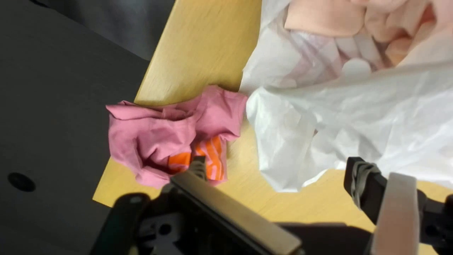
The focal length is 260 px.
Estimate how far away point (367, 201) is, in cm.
13.9
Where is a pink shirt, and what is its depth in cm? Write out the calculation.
Position in the image: (161, 135)
Edge pixels: (109, 142), (239, 132)
Size in pixels = sqrt((239 - 109)**2 + (142 - 132)**2) = 130 px
True size ~ 21.6 cm
Depth = focal length * true size / size in pixels = 260 * 21.6 / 130 = 43.2 cm
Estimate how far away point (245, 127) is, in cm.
43.0
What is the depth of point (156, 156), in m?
0.405
